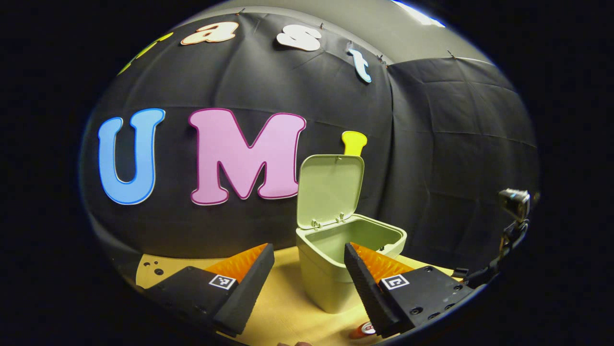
viewer distance to the bin near <335, 269>: 20 centimeters
camera range to the surface at <234, 266>: 9 centimeters
less depth (the surface at <425, 175> vs the surface at <395, 233>): the surface at <395, 233>
depth at the surface at <279, 234>: 55 centimeters
measured depth of the surface at <305, 108>: 49 centimeters
the surface at <305, 71> depth: 46 centimeters
3D dist the surface at <425, 175> to the bin near <335, 269>: 83 centimeters
